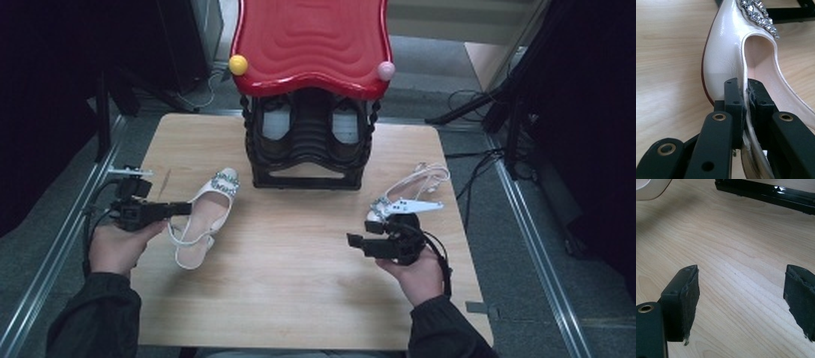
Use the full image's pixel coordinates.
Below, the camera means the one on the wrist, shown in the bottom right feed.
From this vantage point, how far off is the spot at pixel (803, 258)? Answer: approx. 20.4cm
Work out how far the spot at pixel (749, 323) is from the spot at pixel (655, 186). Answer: approx. 26.9cm
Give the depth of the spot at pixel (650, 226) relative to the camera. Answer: approx. 34.9cm
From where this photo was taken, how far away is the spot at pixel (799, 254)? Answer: approx. 20.8cm
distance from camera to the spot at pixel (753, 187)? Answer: approx. 28.9cm
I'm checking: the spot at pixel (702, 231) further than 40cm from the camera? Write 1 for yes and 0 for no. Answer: 0
